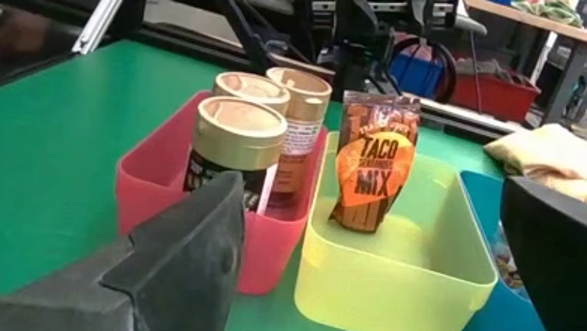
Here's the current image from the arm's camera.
- Tell me whether the jars seen at (240,144) is left or right of the end effector. Tell me briefly.
- The jars seen at (240,144)? left.
- how far is the hand from the packet seen at (375,181) at the finger tips
Answer in inches. Answer in a sentence.
- I estimate 11 inches.
